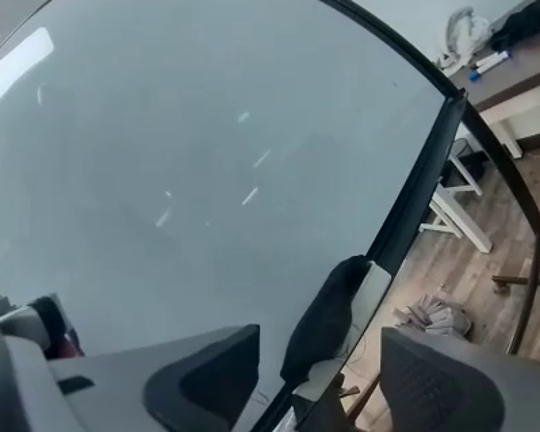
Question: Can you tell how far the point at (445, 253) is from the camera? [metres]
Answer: about 0.911 m

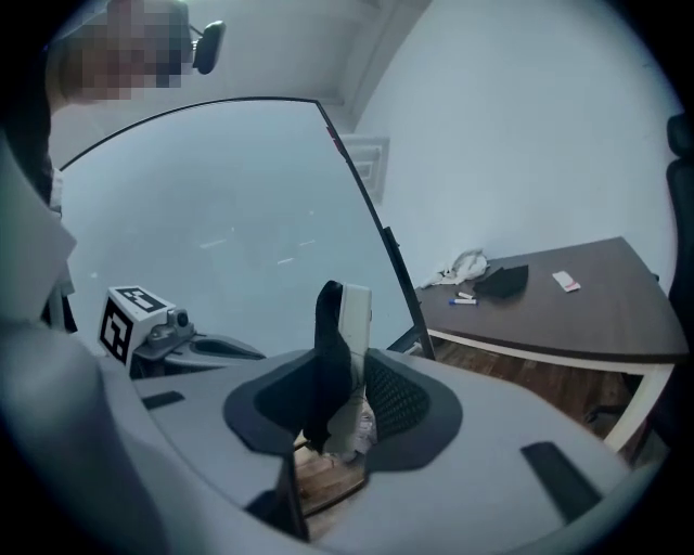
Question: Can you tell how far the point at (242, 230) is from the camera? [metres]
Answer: about 0.303 m

